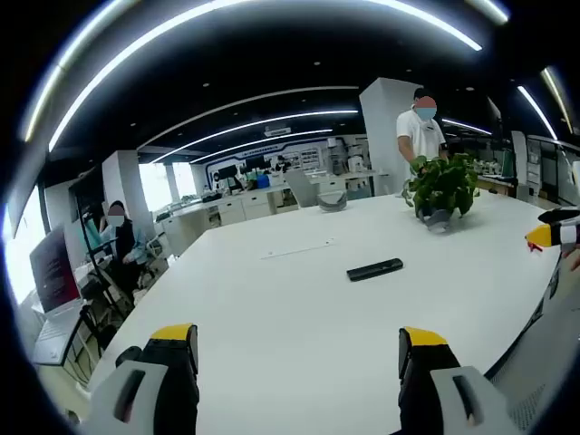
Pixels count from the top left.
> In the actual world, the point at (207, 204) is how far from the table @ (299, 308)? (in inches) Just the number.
115.3
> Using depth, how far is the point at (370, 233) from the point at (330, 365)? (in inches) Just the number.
21.2
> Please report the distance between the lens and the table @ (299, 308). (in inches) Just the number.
15.2
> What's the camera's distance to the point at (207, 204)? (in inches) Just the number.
111.5
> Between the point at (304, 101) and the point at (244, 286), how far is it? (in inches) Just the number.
156.2
